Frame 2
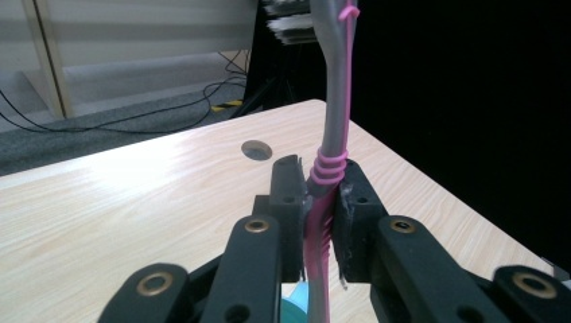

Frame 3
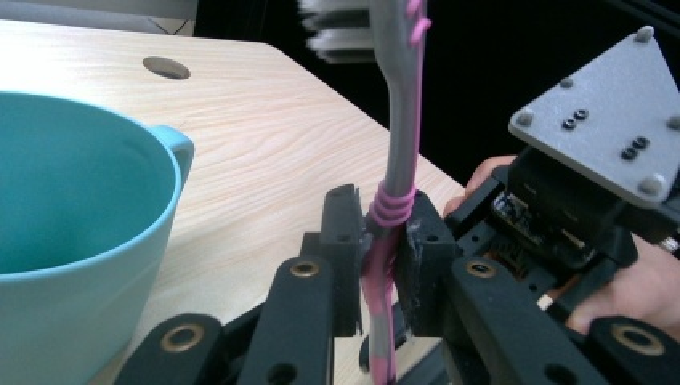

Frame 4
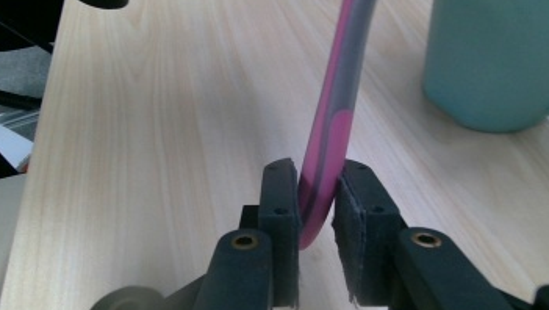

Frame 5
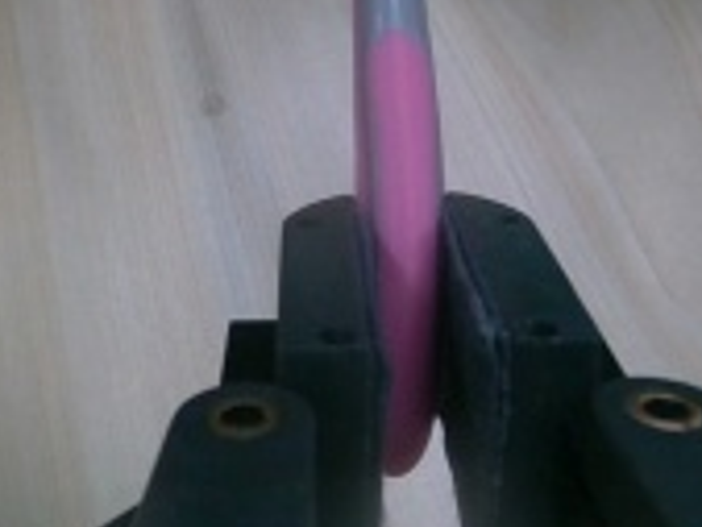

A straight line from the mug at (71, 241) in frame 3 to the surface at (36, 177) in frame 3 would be 4.3 cm long.
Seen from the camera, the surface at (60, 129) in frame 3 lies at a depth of 14.2 cm.
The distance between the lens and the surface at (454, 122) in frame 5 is 21.3 cm.
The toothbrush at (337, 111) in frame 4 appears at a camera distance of 8.7 cm.
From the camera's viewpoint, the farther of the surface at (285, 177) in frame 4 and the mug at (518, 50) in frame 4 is the mug at (518, 50) in frame 4.
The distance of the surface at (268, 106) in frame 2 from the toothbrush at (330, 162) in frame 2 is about 158.3 cm.
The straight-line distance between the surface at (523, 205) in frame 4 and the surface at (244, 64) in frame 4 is 18.7 cm.
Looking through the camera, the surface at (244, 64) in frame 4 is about 24.6 cm away.
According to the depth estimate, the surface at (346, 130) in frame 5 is 21.2 cm from the camera.
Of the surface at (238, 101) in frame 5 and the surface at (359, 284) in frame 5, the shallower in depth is the surface at (359, 284) in frame 5.
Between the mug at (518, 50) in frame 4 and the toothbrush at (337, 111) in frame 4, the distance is 10.5 cm.
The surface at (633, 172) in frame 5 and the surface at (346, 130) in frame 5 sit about 6.6 cm from each other.
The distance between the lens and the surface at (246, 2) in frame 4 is 29.6 cm.
